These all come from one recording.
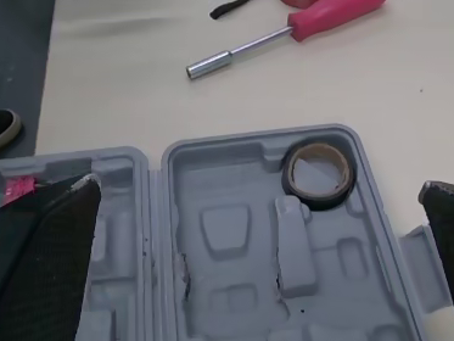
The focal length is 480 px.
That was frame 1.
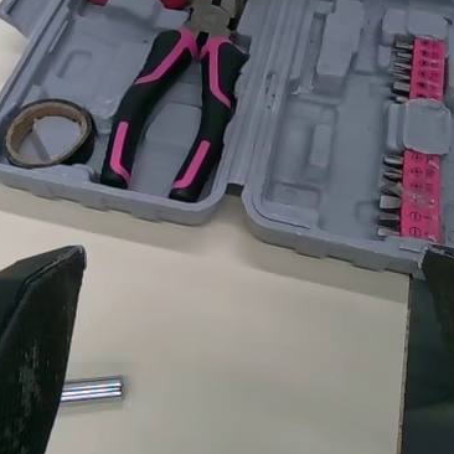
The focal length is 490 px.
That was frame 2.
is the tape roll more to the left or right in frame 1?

right

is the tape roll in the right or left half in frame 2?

left

